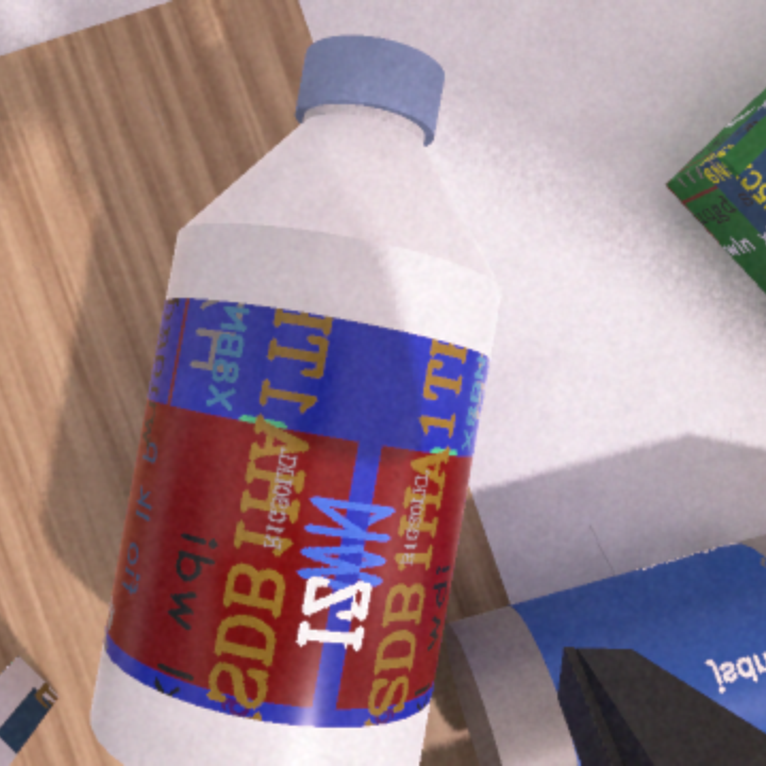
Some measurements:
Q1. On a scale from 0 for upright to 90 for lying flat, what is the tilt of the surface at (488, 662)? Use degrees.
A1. 38 deg

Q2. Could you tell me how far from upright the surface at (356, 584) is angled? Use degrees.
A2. 71 deg

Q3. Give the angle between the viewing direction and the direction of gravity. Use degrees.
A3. 7 deg

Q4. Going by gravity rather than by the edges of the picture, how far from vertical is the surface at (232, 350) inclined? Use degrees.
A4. 60 deg

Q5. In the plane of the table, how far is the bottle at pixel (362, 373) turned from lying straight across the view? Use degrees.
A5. 80 deg

